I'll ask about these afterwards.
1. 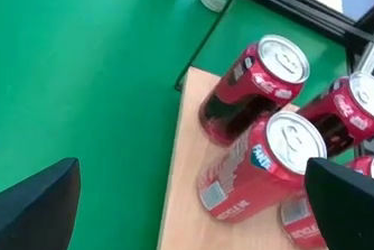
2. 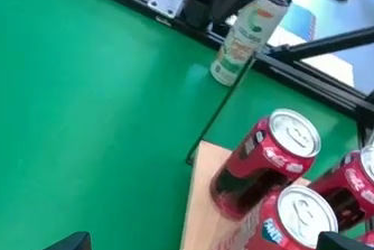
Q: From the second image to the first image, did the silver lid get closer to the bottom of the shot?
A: no
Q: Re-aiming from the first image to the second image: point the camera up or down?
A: up
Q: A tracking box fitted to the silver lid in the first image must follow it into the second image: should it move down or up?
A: down
